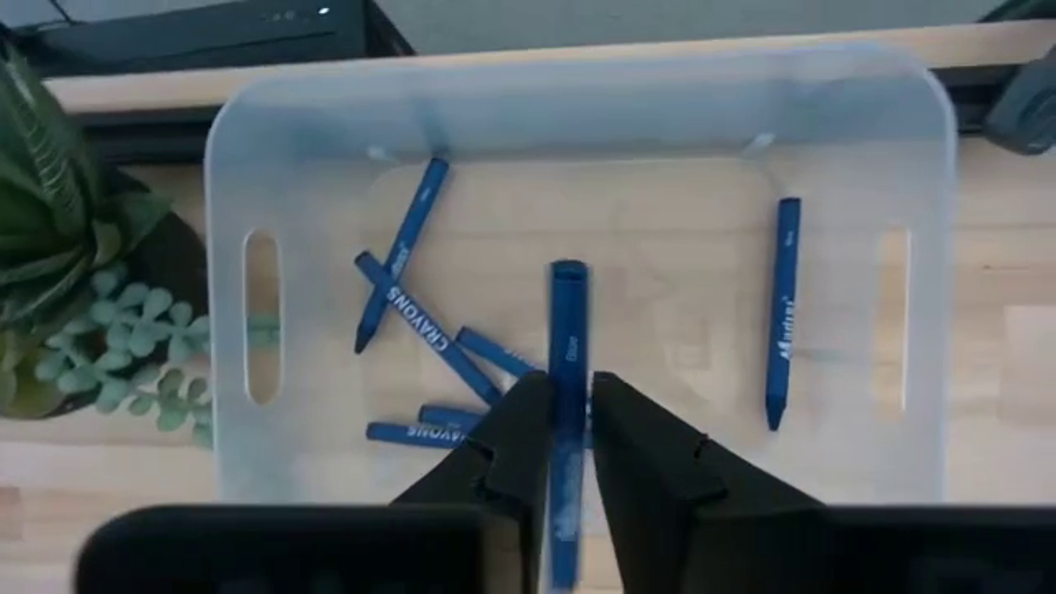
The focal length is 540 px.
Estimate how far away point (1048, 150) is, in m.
0.19
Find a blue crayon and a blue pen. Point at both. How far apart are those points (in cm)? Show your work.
Blue crayon: at (786, 246), depth ≈ 20.3 cm
Blue pen: at (434, 175), depth ≈ 21.9 cm
Difference in the image plane ≈ 13.9 cm
Depth difference = 21.9 - 20.3 = 1.6 cm
Total distance = √(difference in the image plane² + depth difference²) = √(13.9² + 1.6²) = 14.0 cm
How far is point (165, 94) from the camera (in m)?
0.24
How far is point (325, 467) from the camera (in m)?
0.24
